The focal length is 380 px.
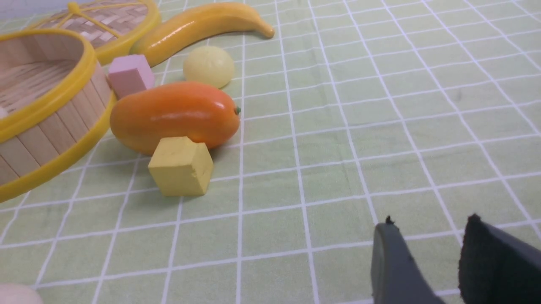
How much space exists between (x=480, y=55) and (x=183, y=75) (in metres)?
0.307

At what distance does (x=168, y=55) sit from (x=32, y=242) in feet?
0.857

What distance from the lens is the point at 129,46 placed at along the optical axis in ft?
1.566

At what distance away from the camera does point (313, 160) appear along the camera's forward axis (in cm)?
30.0

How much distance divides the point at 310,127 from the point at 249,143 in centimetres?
5.5

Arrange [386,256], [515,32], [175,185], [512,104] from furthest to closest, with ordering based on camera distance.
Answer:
[515,32]
[512,104]
[175,185]
[386,256]

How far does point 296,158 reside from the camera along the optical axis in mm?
304

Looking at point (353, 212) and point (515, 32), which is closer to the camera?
point (353, 212)

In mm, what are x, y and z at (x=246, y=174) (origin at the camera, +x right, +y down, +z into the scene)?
(-25, 12, 300)

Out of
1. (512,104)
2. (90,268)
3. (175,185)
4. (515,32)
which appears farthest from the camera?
(515,32)

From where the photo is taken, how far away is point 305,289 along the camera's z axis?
22.3 cm

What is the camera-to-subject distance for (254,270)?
0.777ft

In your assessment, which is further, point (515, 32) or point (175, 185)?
point (515, 32)

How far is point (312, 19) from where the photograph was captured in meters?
0.483

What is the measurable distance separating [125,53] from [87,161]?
18.9 cm

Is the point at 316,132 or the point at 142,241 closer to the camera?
the point at 142,241

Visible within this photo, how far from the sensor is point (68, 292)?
247mm

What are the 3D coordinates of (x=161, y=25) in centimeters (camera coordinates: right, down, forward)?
(-14.0, -15.9, 46.1)

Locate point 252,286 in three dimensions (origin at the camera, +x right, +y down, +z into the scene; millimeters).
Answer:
(-15, 76, 229)

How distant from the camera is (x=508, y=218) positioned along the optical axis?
23.7 centimetres

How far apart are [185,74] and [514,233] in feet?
1.040

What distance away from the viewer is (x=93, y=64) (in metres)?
0.354

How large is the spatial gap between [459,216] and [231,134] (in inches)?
7.02
